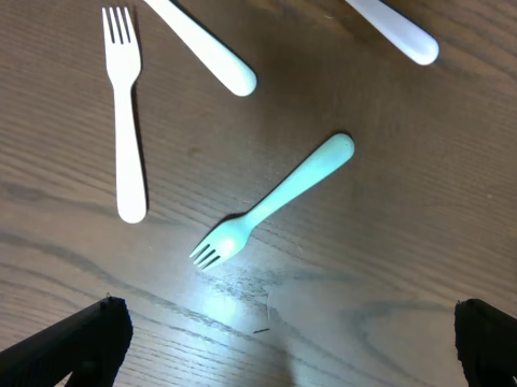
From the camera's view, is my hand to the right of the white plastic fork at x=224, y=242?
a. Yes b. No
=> a
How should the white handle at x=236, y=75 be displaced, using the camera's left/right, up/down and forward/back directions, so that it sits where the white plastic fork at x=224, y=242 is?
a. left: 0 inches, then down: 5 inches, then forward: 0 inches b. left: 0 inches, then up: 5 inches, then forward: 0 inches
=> a
